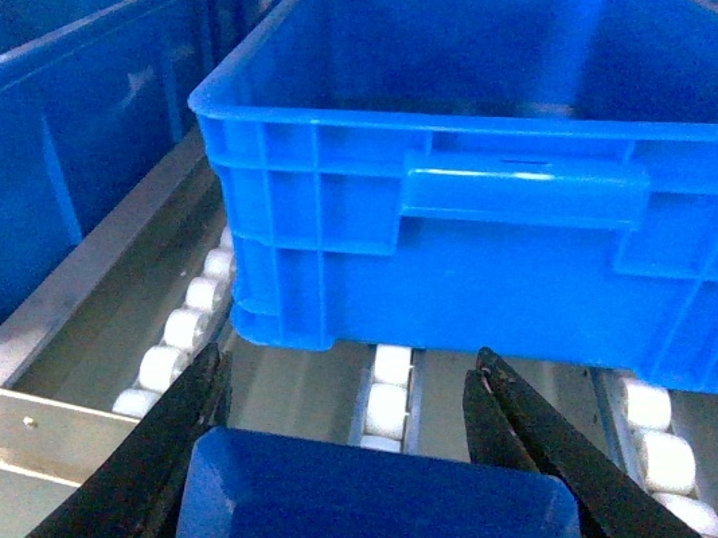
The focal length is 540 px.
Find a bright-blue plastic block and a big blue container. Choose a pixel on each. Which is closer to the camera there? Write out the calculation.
Bright-blue plastic block: at (254, 483), depth ≈ 6.3 cm
Big blue container: at (27, 93), depth ≈ 35.6 cm
Compare the depths: 6.3 < 35.6
Closer to the camera: bright-blue plastic block
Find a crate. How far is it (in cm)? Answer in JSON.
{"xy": [457, 168], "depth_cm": 23.8}
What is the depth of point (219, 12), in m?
0.674
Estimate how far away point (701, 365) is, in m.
0.295
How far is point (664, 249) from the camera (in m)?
0.257
